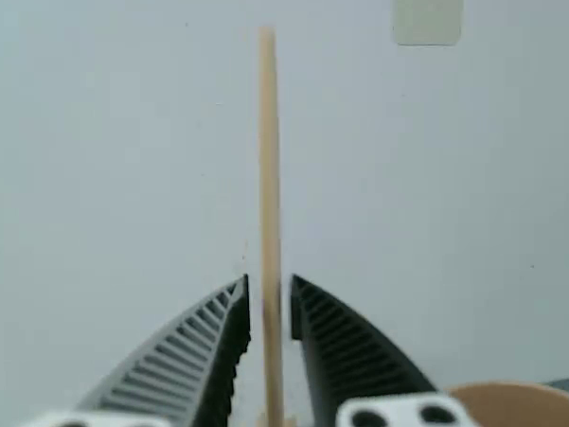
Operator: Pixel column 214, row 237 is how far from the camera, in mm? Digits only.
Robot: 339
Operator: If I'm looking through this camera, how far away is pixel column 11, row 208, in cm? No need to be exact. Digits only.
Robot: 31
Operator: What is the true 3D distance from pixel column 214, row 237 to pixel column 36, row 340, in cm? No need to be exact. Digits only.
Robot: 16
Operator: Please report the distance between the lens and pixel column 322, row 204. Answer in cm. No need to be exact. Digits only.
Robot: 35
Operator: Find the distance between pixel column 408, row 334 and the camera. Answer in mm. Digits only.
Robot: 394
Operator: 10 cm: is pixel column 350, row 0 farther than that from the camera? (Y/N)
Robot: Y.
